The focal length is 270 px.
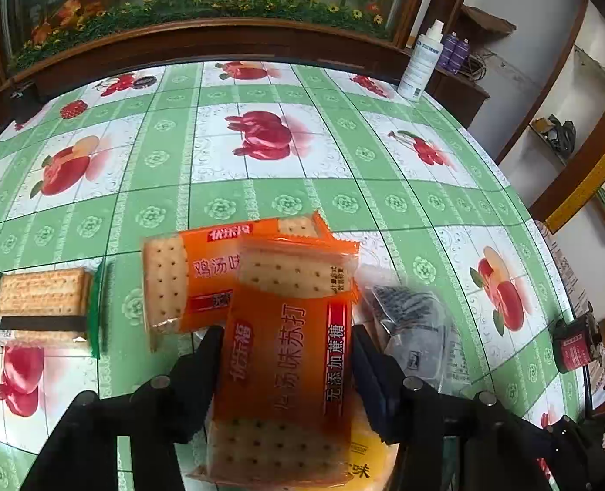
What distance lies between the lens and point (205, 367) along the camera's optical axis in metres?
0.081

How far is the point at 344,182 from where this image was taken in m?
0.227

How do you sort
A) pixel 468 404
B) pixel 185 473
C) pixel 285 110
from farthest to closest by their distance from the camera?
pixel 285 110
pixel 185 473
pixel 468 404

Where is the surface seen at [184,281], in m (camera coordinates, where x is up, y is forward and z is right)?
(-0.018, 0.126, -0.060)

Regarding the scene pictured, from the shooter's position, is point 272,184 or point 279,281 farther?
point 272,184

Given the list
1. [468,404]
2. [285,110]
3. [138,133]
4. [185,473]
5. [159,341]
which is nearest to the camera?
[468,404]

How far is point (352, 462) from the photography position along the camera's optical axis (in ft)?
0.308

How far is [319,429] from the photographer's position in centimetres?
8.6

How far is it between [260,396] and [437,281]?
0.522 ft

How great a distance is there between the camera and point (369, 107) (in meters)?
0.334

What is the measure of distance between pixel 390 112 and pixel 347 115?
0.091m

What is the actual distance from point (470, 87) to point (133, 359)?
1598 millimetres

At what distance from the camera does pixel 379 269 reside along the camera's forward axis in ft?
0.598

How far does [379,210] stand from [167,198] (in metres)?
0.168

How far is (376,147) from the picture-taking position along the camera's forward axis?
0.272 meters

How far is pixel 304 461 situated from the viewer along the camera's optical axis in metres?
0.078

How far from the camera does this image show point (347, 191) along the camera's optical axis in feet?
0.726

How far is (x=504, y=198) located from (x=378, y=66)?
103.6 cm

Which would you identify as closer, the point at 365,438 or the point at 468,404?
the point at 468,404

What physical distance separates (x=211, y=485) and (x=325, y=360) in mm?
92

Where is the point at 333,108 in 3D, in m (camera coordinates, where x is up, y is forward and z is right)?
(0.174, 0.307, 0.041)

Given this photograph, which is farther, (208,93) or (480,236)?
(208,93)

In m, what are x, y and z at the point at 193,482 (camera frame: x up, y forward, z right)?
(-0.118, 0.086, -0.053)
